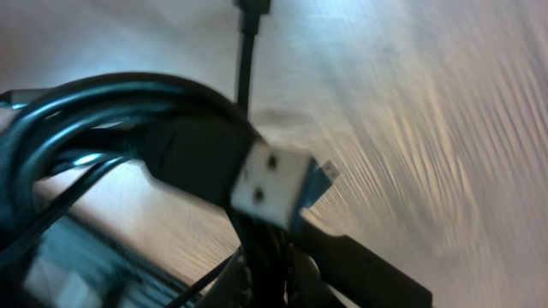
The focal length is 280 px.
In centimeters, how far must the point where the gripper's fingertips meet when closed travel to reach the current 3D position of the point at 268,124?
17.8

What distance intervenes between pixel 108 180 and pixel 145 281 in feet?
0.464

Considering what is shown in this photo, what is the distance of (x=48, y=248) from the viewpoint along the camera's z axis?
11.52 inches

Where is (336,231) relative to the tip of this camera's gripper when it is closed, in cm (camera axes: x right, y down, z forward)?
(7.7, 6.1, 24.8)

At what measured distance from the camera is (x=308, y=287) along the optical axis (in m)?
0.062

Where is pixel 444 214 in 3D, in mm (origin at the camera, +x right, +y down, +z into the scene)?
(211, 75, 343)

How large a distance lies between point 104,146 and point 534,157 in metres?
0.410

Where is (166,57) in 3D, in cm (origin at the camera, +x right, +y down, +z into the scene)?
(-8.8, -7.9, 22.5)

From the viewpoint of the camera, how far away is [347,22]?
0.222 m

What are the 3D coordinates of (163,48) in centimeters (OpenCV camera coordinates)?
(-9.0, -8.5, 22.1)

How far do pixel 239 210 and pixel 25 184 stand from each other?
0.082 metres

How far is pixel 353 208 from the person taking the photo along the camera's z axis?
326 mm

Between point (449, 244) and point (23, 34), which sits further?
point (449, 244)

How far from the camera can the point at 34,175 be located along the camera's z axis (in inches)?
3.90

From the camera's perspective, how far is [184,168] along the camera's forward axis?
0.287 feet

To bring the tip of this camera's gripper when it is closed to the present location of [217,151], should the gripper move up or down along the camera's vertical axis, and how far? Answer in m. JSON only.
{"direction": "up", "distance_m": 0.035}

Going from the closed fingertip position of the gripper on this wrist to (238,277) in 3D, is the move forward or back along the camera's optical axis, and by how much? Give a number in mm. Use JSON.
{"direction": "back", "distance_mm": 29}

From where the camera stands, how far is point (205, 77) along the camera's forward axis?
0.236m

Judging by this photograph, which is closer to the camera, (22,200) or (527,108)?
(22,200)

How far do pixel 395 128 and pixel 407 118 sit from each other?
0.015 m

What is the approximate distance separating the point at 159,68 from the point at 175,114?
162mm

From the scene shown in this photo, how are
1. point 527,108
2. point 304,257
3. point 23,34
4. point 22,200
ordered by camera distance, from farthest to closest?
point 527,108
point 23,34
point 22,200
point 304,257

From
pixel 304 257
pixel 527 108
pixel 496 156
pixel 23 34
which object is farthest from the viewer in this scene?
pixel 496 156

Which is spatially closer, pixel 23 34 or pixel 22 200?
pixel 22 200

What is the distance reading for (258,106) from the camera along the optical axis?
25.3 cm

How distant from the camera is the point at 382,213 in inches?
13.13

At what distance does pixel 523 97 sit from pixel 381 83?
0.148 meters
